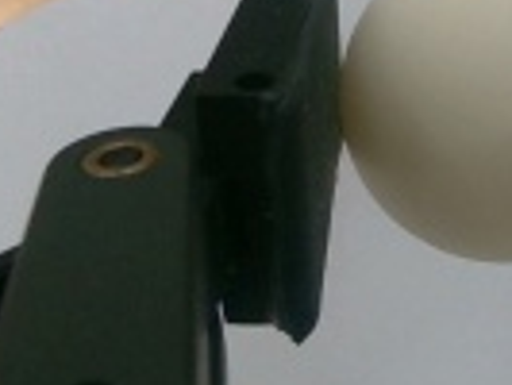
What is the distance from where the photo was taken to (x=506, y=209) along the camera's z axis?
100 millimetres

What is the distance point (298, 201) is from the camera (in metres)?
0.086

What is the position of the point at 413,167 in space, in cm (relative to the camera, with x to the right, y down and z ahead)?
(2.0, -0.3, 10.4)

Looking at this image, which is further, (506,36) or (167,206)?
(506,36)

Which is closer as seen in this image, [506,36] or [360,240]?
[506,36]

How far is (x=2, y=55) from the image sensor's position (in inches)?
15.77

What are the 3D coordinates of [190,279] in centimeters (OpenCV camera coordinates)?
(-0.4, 0.6, 6.7)

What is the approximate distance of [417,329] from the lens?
279 mm

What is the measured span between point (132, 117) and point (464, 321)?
0.533 ft

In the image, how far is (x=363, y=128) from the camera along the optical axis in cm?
10.8

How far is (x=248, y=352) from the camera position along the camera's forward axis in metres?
0.285

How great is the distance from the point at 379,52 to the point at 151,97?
0.269m

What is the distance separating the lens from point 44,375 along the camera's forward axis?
60 millimetres

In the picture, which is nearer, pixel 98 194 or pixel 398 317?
pixel 98 194

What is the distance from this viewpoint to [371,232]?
30.6 cm

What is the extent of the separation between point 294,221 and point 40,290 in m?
0.028

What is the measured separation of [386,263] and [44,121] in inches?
6.23
